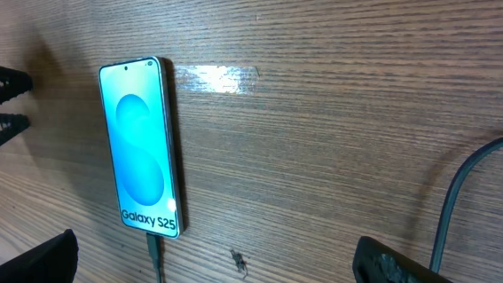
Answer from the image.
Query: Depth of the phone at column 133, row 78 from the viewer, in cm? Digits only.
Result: 22.3
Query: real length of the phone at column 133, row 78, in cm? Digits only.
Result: 14.1
